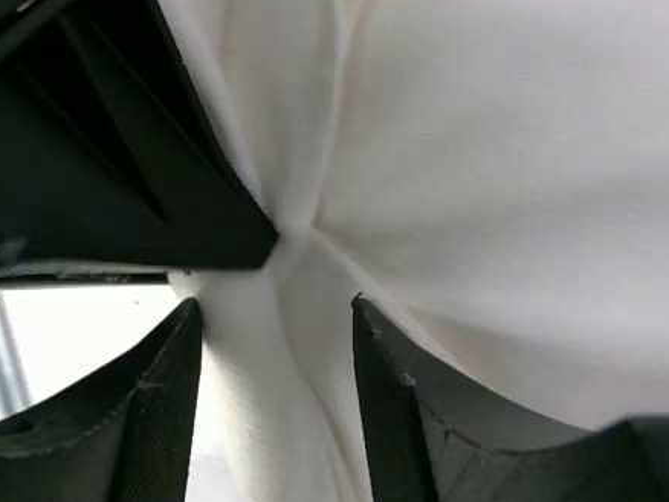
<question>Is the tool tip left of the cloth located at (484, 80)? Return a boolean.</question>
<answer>True</answer>
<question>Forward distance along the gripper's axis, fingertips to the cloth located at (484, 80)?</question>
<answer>Around 2.5 centimeters</answer>
